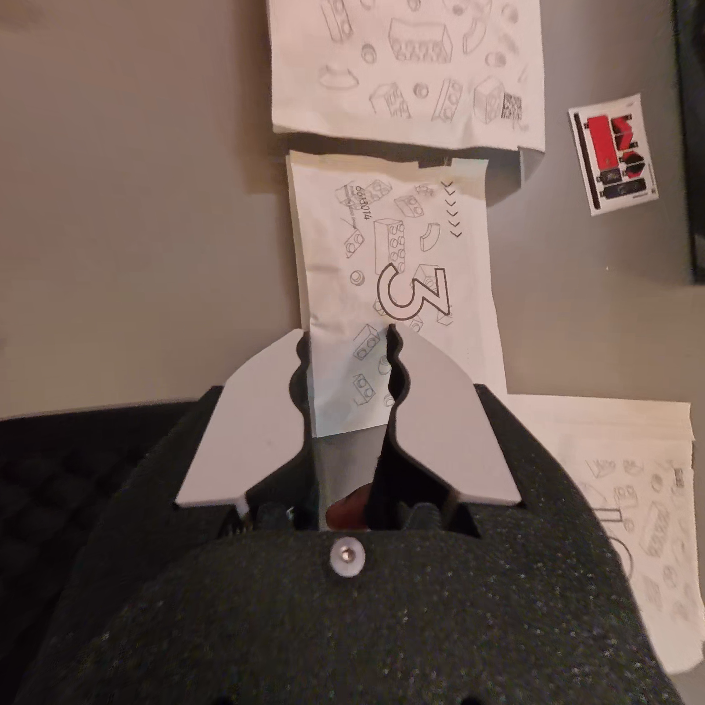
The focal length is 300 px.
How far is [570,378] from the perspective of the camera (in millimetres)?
182

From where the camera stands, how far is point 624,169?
0.189 metres

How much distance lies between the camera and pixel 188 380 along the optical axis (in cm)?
14.5

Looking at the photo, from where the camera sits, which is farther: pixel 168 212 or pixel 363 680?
pixel 168 212

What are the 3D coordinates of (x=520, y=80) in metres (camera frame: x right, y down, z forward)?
(0.083, -0.134, 0.146)

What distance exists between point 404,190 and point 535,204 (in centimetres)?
8.7

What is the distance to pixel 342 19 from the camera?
12.4cm

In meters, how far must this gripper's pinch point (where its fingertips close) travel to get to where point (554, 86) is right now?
0.199

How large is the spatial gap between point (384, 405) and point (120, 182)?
0.167 meters

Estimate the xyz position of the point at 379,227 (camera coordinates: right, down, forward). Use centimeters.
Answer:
(1.4, -6.2, 14.7)

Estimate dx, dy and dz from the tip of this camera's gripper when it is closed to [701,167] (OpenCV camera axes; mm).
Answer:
(222, -108, 44)

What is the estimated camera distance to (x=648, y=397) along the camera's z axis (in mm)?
191

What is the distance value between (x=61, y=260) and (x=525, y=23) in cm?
25.6

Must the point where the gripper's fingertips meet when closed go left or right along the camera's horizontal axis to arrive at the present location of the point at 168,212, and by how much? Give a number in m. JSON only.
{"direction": "left", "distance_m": 0.088}

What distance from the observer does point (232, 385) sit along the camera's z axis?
0.304ft

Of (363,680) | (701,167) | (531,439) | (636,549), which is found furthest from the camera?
(701,167)

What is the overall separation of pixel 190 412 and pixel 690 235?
0.309 m

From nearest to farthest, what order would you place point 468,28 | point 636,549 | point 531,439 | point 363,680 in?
1. point 363,680
2. point 531,439
3. point 468,28
4. point 636,549

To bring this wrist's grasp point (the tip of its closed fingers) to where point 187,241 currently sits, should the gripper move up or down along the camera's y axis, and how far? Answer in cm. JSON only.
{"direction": "up", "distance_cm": 4.5}

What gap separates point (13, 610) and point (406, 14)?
0.297 metres

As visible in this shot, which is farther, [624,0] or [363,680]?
[624,0]

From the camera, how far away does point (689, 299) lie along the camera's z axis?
198mm

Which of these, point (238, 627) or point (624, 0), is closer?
point (238, 627)

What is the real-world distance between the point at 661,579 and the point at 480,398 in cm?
19.3

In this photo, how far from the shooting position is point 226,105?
148 mm

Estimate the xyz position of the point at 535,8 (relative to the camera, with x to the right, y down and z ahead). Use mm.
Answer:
(95, -178, 153)

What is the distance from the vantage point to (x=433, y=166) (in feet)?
0.518
